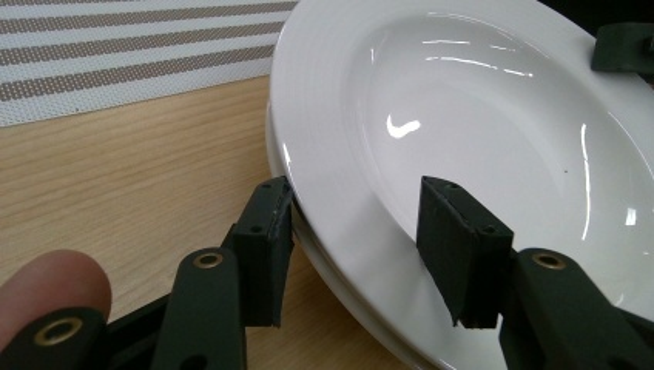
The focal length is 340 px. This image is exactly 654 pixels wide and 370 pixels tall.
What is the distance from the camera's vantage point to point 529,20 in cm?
19.2

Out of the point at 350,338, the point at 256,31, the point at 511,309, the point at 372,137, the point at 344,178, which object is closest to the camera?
the point at 511,309

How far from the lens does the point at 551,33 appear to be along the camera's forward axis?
0.191m

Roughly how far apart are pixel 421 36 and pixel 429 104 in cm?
3.7

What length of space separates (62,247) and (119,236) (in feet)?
0.058

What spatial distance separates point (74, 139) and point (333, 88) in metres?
0.113

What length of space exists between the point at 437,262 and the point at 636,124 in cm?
16.9

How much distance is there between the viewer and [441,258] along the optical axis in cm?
8.1

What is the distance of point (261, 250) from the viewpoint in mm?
70

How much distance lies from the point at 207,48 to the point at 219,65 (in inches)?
0.62

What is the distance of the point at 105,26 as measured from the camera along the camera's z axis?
18.3 centimetres

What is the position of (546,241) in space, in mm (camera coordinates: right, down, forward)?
(105, 27, 158)

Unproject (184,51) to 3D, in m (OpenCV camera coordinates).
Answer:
(-0.082, -0.077, 0.191)

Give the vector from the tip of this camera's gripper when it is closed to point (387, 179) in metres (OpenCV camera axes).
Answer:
(0.017, -0.010, 0.035)

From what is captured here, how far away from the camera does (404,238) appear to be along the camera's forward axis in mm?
95

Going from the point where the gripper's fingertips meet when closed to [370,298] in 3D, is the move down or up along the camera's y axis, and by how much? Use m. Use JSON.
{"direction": "down", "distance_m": 0.021}

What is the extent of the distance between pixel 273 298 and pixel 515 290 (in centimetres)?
5.0

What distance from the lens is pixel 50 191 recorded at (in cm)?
12.7

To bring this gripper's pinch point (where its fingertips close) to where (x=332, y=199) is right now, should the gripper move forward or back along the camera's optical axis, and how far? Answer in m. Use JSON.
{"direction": "back", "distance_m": 0.019}

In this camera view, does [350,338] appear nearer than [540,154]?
Yes

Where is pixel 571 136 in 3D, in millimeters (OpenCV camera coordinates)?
(137, -27, 186)

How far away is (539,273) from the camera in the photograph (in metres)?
0.061

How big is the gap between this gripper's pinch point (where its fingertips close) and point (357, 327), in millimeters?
55

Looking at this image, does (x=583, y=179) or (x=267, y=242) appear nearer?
(x=267, y=242)

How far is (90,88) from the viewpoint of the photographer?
0.158 meters

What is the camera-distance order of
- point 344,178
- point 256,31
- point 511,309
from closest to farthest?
1. point 511,309
2. point 344,178
3. point 256,31

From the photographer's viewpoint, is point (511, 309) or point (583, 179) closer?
point (511, 309)
